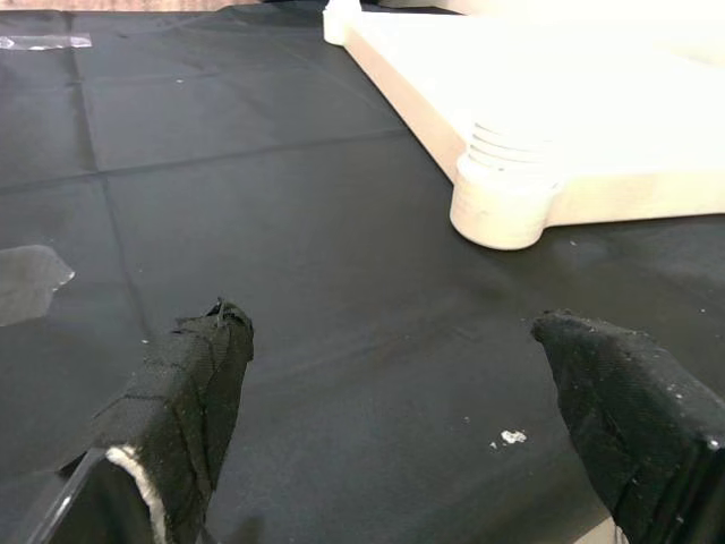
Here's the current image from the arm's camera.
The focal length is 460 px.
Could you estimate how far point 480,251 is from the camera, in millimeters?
257
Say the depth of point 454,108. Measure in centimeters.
33.3
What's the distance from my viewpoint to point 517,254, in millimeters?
256
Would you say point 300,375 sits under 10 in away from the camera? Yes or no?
yes
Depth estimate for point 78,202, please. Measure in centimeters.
27.5
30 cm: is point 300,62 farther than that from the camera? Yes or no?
yes
